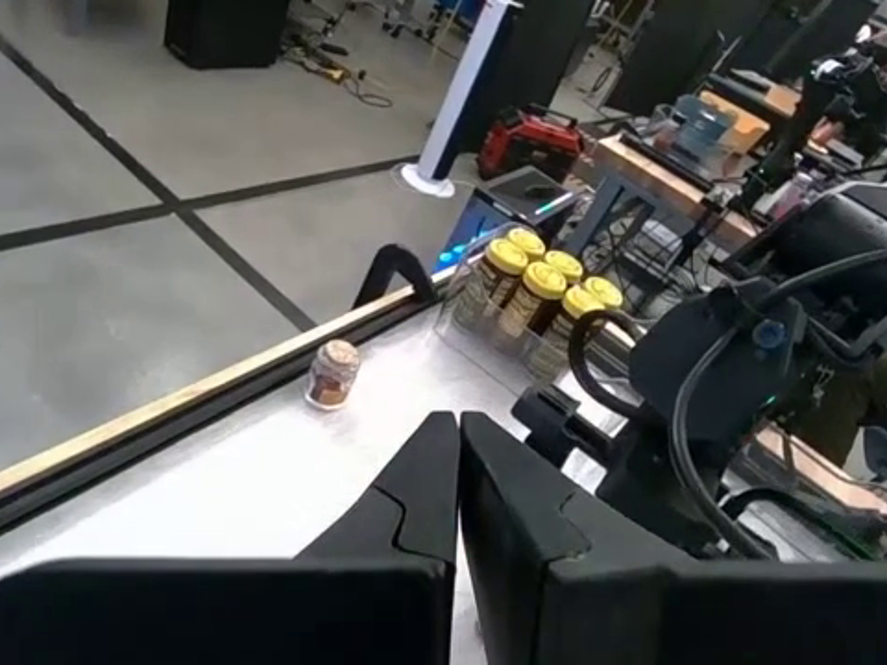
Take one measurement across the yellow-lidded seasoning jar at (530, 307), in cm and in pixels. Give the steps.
Actual span ≈ 10.6 cm
Edge pixels: (507, 348), (553, 268)
Apparent span = √((553 − 507)² + (348 − 268)²) = 92 px
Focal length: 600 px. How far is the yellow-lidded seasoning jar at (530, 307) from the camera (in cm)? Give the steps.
Distance from the camera = focal length × actual span ÷ apparent span = 600 × 10.6 ÷ 92 = 69.1 cm
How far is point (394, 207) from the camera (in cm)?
284.2
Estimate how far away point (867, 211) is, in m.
0.308
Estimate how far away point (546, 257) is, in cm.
70.7
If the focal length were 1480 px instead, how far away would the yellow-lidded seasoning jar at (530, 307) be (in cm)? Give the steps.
Distance from the camera = focal length × actual span ÷ apparent span = 1480 × 10.6 ÷ 92 = 170.5 cm
